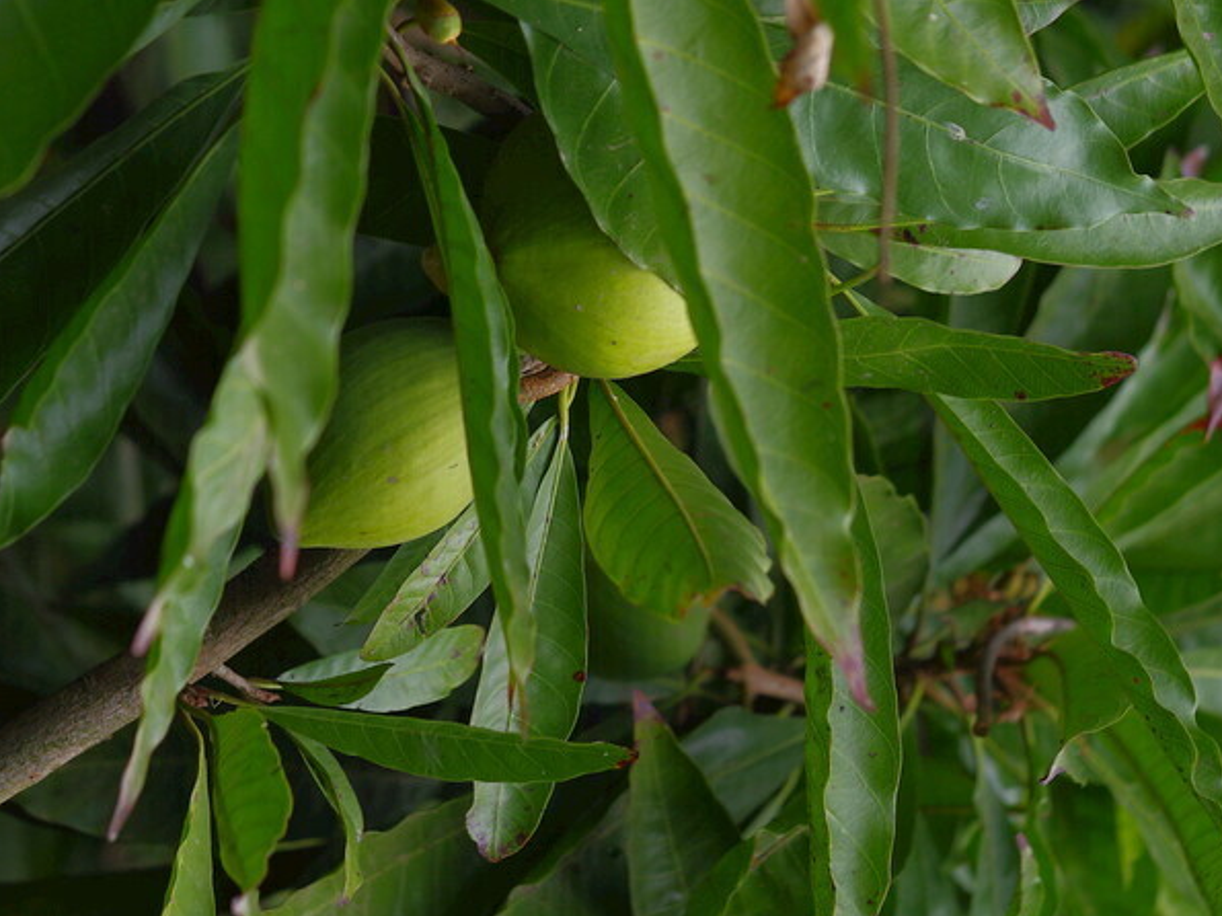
the tree branch at 74,721 depth value = 18 in
true distance the tree branch at 74,721 to the long narrow leaf at 485,391 = 6 in
the green fruit at 574,272 z distance from camera = 16 in
the long narrow leaf at 485,391 camera depth = 15 in
the spot at pixel 378,366 ↔ the green fruit at 574,272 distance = 2 in
